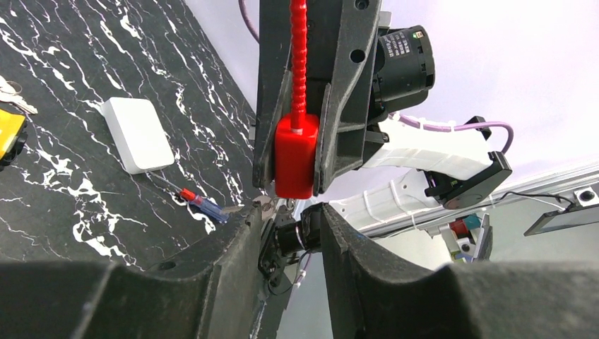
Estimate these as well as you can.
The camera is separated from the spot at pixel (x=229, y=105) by 0.70 m.
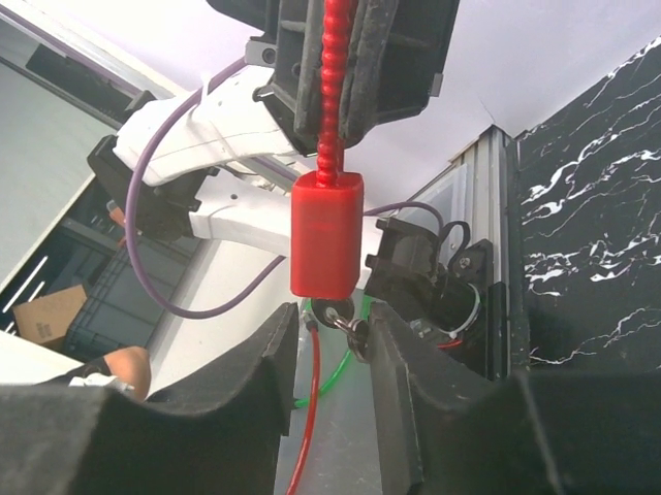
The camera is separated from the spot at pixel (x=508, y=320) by 0.46 m.
